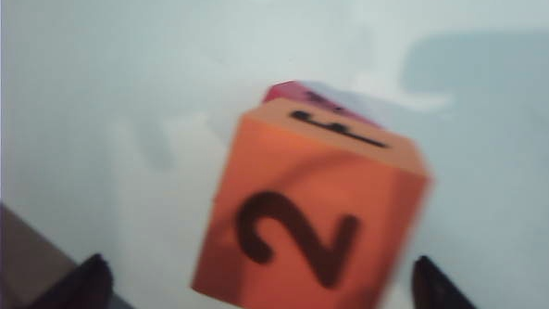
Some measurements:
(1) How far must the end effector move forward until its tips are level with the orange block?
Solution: 1.6 cm.
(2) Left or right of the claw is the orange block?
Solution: Right.
